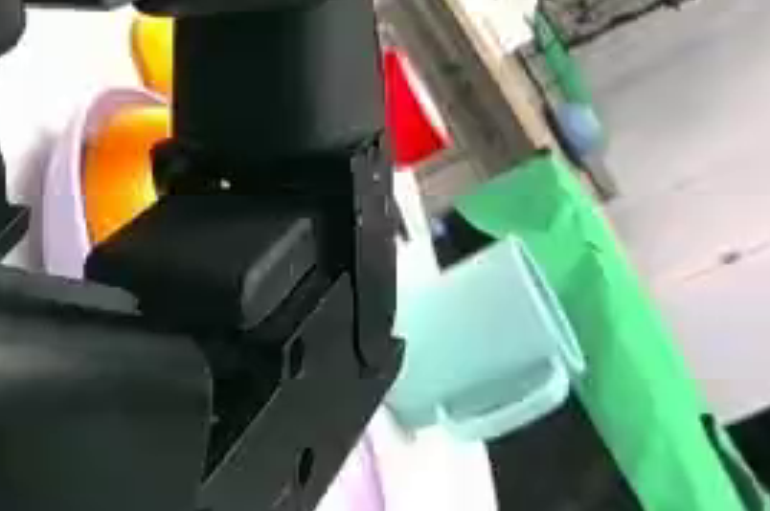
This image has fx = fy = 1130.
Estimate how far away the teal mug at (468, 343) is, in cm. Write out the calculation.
Physical size ≈ 8.6 cm
Opposite edges: (436, 279), (511, 428)
Size in pixels = √((511 − 436)² + (428 − 279)²) = 167 px
Depth = focal length × physical size ÷ size in pixels = 1130 × 8.6 ÷ 167 = 58.2 cm
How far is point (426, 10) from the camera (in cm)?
222.9
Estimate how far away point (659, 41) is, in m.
3.235
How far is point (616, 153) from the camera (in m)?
2.996
